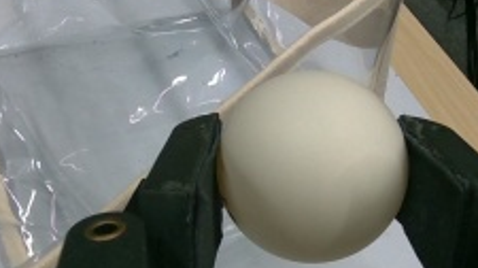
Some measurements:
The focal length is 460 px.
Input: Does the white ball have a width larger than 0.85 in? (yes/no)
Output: Yes
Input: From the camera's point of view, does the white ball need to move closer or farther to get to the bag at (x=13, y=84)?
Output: Farther
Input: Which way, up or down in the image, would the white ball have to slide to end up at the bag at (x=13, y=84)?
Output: Up
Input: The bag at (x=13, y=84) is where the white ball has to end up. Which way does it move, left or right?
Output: Left
